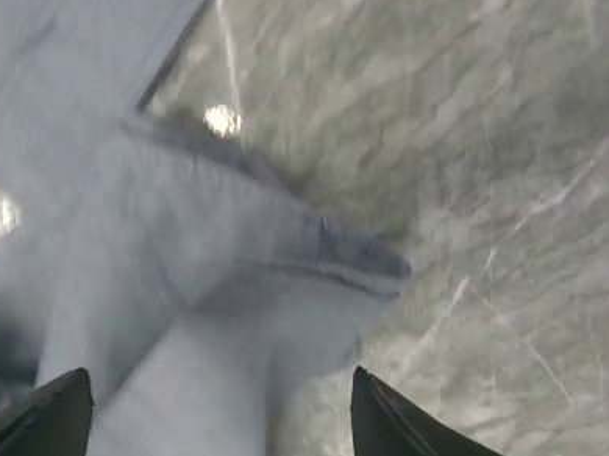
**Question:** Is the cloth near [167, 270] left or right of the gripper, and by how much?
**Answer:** Left by 25 millimetres.

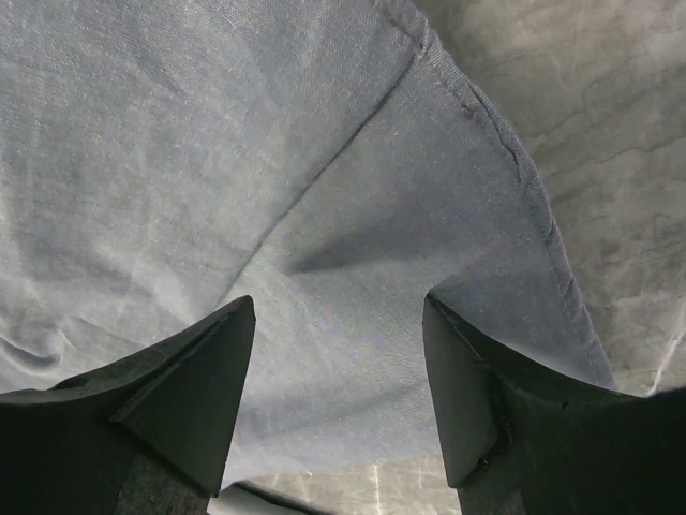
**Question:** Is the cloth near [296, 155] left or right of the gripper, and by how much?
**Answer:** Left by 12 millimetres.

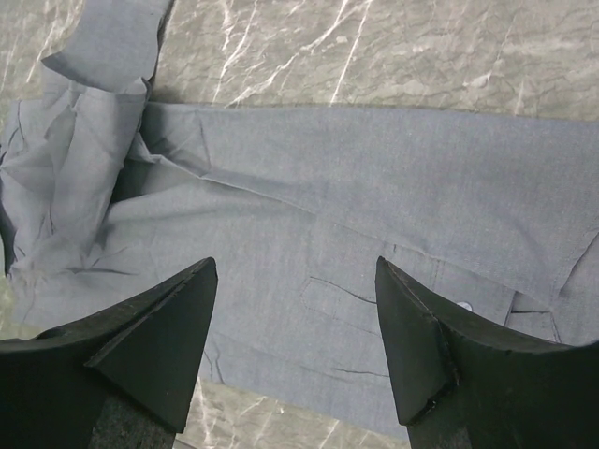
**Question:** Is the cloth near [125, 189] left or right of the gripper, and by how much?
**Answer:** Left by 176 millimetres.

